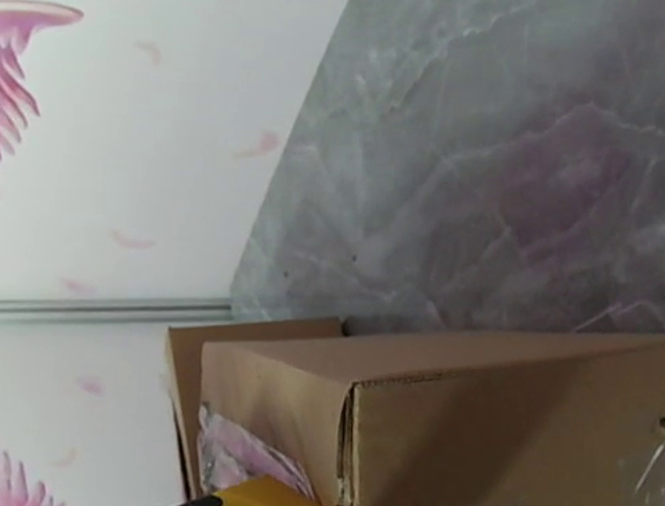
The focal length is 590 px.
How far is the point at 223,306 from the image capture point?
1032mm

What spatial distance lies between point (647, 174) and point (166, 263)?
30.96 inches

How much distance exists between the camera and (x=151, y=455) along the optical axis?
34.41 inches

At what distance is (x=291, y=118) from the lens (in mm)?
689

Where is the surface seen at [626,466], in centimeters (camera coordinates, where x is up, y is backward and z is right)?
(-7.9, -18.5, 10.9)

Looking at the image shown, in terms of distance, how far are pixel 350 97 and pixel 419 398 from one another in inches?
17.28

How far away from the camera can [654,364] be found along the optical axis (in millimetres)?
194

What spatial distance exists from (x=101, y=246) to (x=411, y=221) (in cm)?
56.9

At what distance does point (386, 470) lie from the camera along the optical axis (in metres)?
0.15

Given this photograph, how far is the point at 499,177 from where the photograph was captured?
1.131ft

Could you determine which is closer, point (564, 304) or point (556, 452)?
point (556, 452)

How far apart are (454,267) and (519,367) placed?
0.22 m

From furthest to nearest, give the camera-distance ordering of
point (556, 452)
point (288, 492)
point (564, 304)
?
point (564, 304) → point (288, 492) → point (556, 452)

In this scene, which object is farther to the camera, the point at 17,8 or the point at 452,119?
the point at 17,8

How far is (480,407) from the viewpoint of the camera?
0.16 meters

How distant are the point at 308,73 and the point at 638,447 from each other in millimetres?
542

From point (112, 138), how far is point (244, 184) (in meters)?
0.20

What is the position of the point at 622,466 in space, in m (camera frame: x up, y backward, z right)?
(-0.078, -0.184, 0.106)

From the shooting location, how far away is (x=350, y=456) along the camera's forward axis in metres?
0.15

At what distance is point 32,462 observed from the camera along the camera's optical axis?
798 mm

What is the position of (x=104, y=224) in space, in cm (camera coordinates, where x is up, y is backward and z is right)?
(4.1, -79.2, -32.7)

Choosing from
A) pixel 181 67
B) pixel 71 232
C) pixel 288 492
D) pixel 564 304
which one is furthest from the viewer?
pixel 71 232

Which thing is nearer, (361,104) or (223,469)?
(223,469)
